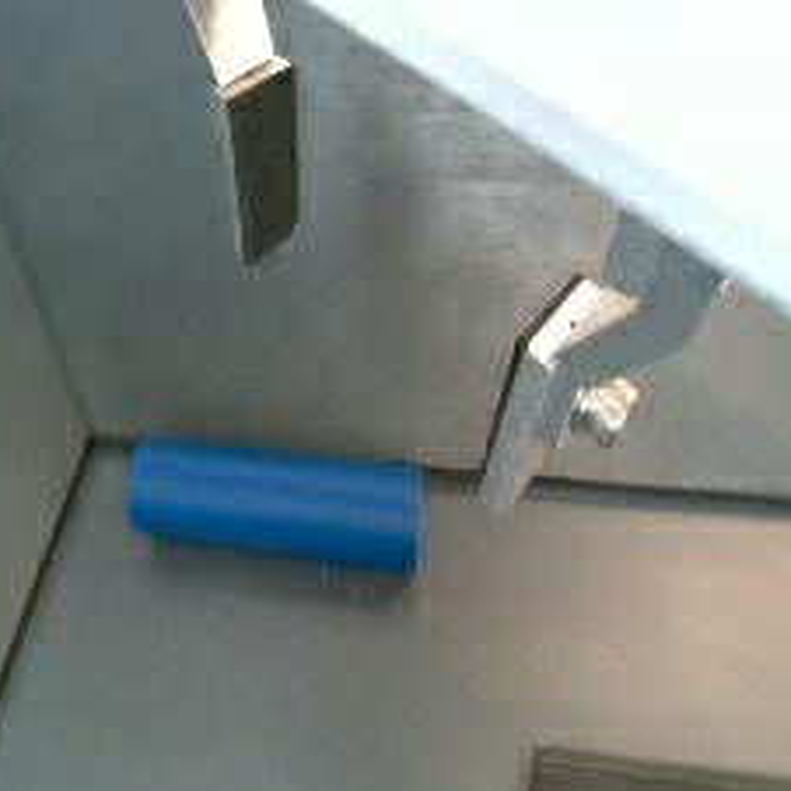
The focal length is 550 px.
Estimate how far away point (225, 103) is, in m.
0.133
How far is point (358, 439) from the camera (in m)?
0.312
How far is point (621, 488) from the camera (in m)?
0.307
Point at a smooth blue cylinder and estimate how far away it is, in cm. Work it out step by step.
Position in the image: (250, 498)
Edges: (132, 485), (420, 521)
Apparent size = sqrt((420 - 132)^2 + (521 - 485)^2) = 290 px
Real size: about 14.6 cm
Depth = focal length * real size / apparent size = 550 * 14.6 / 290 = 27.7 cm
